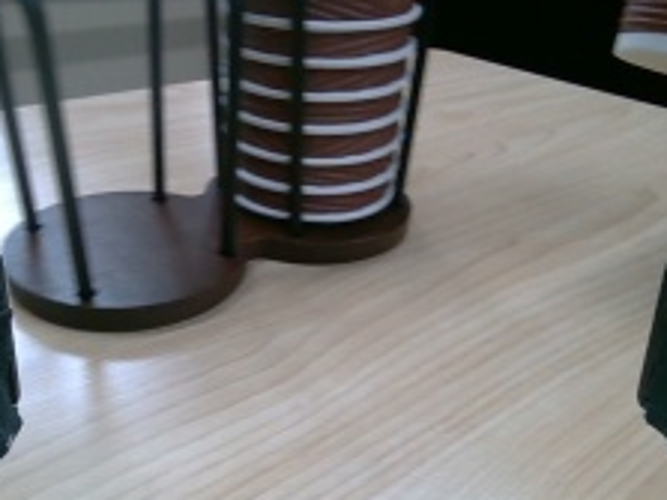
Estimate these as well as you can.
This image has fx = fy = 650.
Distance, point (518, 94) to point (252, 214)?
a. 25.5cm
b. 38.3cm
b. 38.3cm
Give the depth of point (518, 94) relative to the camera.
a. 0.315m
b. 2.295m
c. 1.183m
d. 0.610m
d. 0.610m
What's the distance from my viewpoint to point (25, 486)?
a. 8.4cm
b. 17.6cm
b. 17.6cm
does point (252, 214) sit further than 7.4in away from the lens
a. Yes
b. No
a. Yes
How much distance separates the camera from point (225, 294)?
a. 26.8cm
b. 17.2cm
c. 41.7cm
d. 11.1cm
a. 26.8cm
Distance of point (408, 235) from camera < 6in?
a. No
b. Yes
a. No
